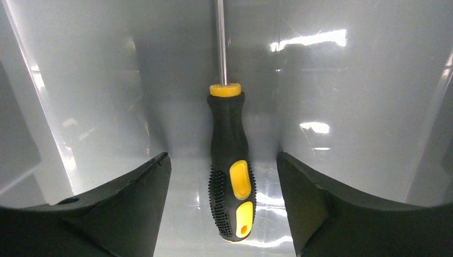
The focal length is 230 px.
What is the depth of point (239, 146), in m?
0.136
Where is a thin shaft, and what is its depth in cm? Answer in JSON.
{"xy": [220, 12], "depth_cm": 12.2}
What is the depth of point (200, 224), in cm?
18.3
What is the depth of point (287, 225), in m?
0.179
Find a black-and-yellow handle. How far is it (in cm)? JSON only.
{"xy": [232, 179], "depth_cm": 13.6}
